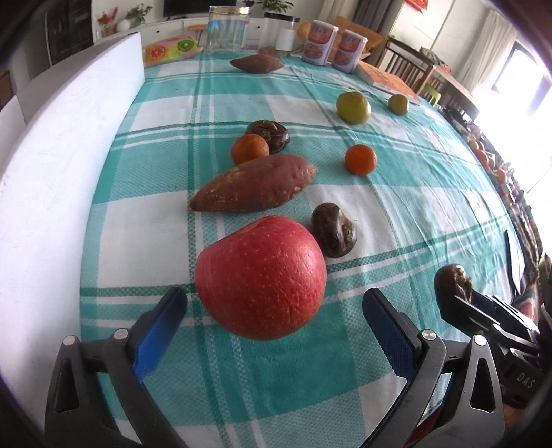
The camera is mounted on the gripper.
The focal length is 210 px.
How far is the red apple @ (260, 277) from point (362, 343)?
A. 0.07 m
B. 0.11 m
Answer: B. 0.11 m
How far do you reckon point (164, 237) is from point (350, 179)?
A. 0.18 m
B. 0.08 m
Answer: A. 0.18 m
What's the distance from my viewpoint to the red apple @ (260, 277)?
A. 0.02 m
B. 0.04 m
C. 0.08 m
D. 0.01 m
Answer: C. 0.08 m
